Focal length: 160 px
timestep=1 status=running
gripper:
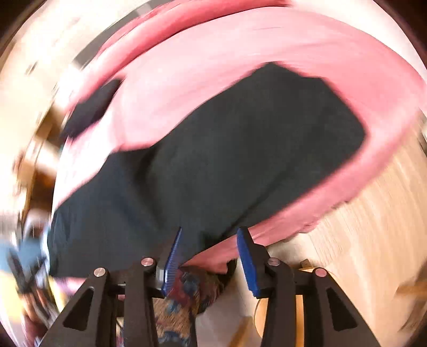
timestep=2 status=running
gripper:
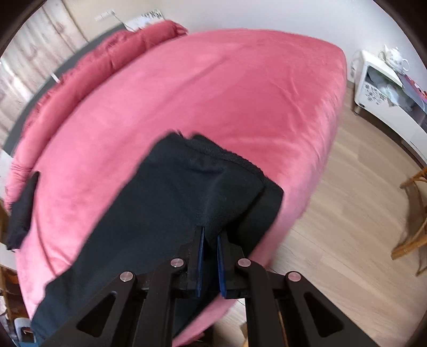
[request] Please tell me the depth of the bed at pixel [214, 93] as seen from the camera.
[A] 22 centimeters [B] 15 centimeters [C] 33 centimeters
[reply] A
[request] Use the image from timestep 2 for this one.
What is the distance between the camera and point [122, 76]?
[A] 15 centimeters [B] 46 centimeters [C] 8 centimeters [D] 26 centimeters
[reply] B
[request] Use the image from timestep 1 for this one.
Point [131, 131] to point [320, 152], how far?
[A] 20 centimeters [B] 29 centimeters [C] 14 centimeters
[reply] B
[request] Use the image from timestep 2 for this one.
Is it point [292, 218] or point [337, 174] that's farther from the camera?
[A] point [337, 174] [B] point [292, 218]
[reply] A
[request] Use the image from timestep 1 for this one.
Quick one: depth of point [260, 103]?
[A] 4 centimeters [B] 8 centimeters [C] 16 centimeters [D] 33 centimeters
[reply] C
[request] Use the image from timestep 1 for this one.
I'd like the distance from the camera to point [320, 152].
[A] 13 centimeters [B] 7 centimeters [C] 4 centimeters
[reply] A
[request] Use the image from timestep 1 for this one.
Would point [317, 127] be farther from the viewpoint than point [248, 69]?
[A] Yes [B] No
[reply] B
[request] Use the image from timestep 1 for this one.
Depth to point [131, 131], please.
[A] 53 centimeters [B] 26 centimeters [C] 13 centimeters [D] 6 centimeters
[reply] B
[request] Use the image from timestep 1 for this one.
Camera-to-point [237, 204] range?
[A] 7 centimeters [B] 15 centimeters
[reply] B
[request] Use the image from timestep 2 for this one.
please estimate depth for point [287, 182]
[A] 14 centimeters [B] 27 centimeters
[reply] A
